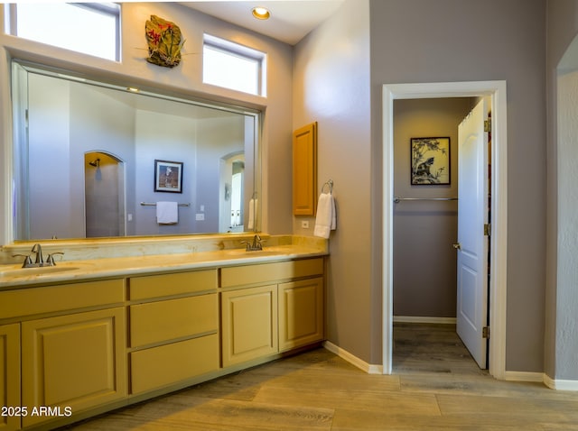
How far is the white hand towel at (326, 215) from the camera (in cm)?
250.6
